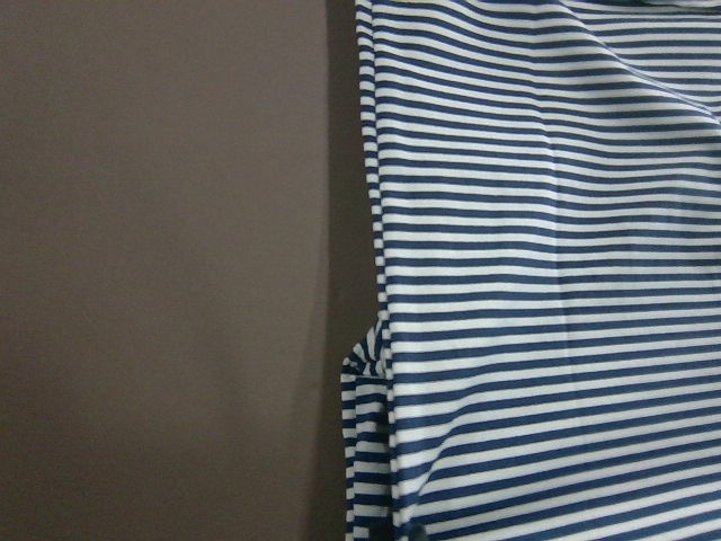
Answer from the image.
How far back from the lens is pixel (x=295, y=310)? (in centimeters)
19.3 cm
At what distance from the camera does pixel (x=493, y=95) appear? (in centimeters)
24.5 cm
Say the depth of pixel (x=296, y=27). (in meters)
0.218 m
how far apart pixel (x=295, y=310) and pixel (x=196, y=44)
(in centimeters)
11.1 cm
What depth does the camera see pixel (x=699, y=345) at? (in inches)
9.2 in
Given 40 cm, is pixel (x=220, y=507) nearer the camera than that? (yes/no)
Yes
